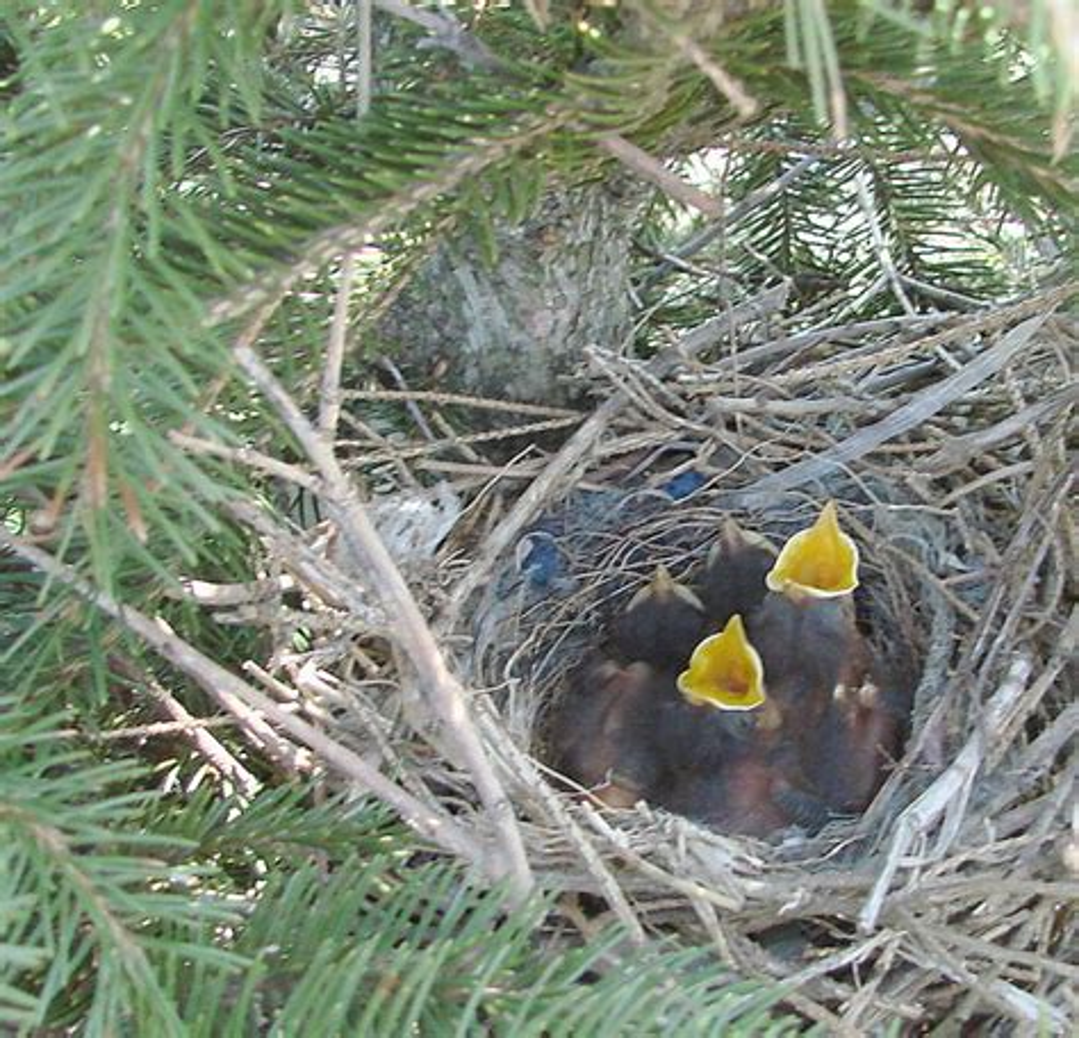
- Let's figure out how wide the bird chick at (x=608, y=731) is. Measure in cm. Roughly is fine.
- 3 centimeters.
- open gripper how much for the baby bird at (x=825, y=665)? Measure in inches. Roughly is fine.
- 1 inch.
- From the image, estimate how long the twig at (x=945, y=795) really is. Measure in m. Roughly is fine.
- 0.07 meters.
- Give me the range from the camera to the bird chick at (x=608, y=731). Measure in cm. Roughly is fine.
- 61 centimeters.
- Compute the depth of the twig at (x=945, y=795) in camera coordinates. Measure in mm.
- 500 millimeters.
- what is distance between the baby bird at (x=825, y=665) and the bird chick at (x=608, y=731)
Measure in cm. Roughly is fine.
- 6 centimeters.
